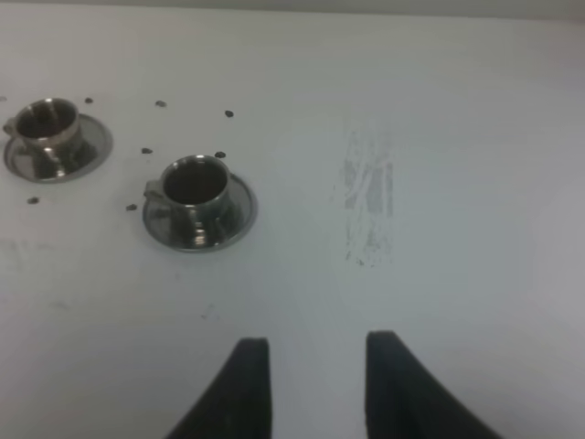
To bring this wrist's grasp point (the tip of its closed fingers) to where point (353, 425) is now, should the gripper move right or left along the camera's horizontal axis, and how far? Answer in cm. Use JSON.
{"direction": "right", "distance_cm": 3.6}

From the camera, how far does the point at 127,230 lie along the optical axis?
0.477 m

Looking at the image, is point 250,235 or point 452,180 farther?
point 452,180

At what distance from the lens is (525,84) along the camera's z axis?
60.3 centimetres

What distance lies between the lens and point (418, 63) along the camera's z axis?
0.632 meters

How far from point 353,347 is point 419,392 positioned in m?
0.319

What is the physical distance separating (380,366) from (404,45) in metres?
0.612

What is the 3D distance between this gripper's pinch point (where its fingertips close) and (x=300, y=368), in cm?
28.1

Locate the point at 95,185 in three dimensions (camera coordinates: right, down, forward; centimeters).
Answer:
(-18.3, -3.3, 51.4)

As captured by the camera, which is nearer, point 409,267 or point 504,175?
point 409,267

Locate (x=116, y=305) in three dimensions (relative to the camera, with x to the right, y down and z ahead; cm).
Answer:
(-13.6, 6.4, 42.8)

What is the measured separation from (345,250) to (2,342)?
0.267m

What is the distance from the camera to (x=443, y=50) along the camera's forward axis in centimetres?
64.8

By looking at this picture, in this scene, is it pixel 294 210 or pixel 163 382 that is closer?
pixel 163 382

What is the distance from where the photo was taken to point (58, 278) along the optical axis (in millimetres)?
445

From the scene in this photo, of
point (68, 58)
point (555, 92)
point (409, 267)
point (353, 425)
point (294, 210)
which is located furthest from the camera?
point (68, 58)

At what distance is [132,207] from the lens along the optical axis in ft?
1.625

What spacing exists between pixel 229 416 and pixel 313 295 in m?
0.348

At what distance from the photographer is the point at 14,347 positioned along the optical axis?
0.405 metres

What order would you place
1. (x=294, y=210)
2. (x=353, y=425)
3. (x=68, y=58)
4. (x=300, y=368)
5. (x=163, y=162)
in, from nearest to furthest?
(x=353, y=425), (x=300, y=368), (x=294, y=210), (x=163, y=162), (x=68, y=58)

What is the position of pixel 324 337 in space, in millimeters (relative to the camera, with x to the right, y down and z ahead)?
(22, 85, 407)

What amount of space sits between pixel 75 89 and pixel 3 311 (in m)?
0.281

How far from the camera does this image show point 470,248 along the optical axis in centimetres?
45.9

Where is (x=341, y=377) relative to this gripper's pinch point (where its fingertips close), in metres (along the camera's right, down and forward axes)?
(0.030, 0.078, 0.267)

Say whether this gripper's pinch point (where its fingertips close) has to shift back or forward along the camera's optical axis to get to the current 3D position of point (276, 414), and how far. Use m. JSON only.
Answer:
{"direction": "forward", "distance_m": 0.250}

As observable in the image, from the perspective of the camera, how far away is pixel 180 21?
2.286 ft

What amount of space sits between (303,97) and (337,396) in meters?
0.332
